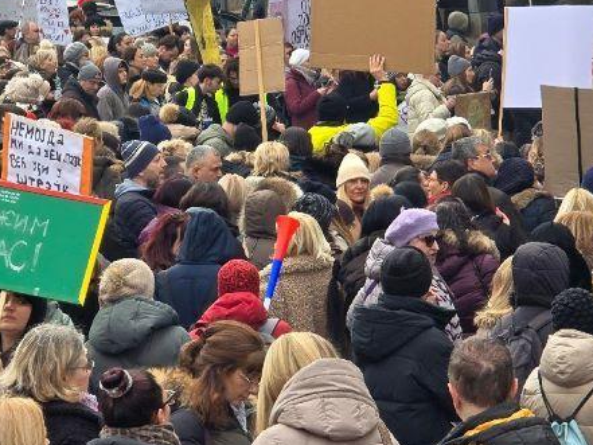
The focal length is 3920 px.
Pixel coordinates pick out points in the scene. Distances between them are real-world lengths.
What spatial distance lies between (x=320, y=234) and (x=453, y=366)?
5701mm

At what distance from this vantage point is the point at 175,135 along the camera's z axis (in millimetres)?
27575

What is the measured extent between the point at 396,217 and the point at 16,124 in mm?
1981

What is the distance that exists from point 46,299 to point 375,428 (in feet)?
12.8

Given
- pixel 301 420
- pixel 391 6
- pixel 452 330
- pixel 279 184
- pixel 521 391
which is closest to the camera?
pixel 301 420

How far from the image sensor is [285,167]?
21383 mm

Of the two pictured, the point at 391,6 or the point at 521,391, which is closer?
the point at 521,391

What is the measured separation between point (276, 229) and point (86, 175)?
158 centimetres

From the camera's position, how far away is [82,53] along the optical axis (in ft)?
127

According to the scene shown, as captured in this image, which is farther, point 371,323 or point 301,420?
point 371,323

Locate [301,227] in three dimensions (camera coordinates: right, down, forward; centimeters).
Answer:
(2, 2, 1702)

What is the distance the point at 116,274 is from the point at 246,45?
15778 mm

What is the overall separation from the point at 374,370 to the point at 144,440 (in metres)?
3.05

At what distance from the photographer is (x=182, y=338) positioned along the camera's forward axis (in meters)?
15.0

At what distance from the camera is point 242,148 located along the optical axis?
26.7 m

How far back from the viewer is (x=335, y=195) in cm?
2264

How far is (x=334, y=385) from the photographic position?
1129 cm

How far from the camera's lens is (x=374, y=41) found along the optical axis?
3096cm

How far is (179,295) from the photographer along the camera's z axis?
1730 cm

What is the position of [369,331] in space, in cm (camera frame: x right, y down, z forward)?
(26, 39, 1408)

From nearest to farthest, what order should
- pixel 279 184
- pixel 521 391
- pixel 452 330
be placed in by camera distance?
pixel 521 391
pixel 452 330
pixel 279 184

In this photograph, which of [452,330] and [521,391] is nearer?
[521,391]

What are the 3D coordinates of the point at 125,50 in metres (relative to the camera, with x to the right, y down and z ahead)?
(-1.70, -1.72, 39.09)
